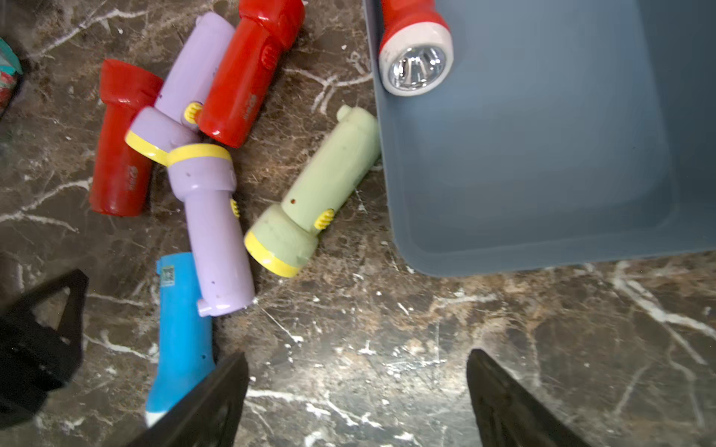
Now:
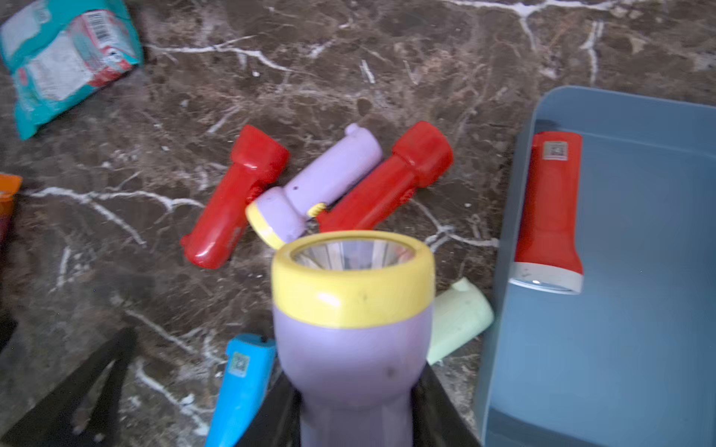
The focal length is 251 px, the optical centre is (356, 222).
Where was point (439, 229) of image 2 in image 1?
[324, 84]
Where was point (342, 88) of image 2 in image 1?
[197, 2]
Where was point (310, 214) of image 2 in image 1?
[188, 118]
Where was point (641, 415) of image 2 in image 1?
[583, 166]
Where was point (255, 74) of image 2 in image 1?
[120, 31]
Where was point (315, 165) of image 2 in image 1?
[175, 67]
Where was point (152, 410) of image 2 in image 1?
[127, 372]
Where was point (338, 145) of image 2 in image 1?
[190, 39]
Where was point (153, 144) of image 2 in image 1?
[58, 140]
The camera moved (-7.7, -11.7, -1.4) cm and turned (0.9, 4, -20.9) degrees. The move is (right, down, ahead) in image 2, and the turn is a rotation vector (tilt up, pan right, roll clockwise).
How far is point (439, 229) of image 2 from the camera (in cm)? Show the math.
Same point in image 1: (324, 84)
Lens distortion: small, but non-square pixels can throw off triangulation
Estimated depth ~ 22.7 cm
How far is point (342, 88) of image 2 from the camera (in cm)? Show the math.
Same point in image 1: (197, 2)
Lens distortion: small, but non-square pixels can throw off triangulation
Estimated depth ~ 25.4 cm
